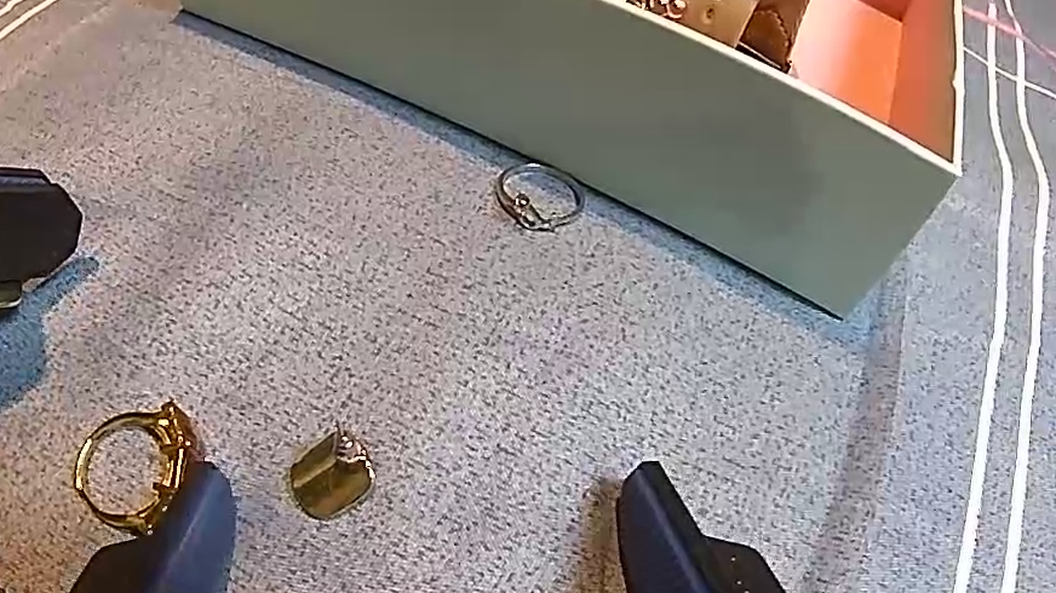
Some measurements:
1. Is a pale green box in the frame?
Yes.
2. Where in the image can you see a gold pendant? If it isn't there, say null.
(331, 482)
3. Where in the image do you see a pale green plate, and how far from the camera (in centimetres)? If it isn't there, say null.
null
